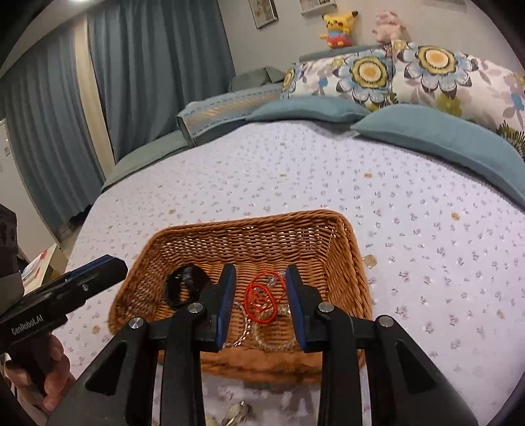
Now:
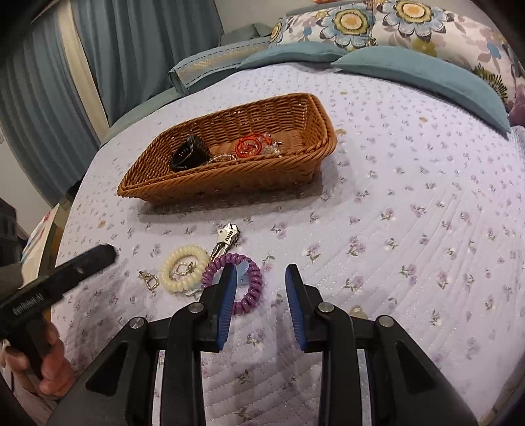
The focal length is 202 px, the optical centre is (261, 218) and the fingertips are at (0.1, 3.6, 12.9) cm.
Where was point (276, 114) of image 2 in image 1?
[295, 237]
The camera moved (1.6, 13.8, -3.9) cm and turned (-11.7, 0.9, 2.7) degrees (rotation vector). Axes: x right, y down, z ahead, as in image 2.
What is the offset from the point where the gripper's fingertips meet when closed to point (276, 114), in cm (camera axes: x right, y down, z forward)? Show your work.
Same point in image 1: (295, 237)
Lens distortion: too large to triangulate
Estimated depth ≈ 29.7 cm
Right of the camera ≈ 2.4 cm
Down from the camera ≈ -16.8 cm
Offset = (right, down, depth) − fingertips = (2.4, -16.8, 29.7) − (0.1, 3.6, 12.9) = (2.3, -20.4, 16.8) cm
Between the fingers? no
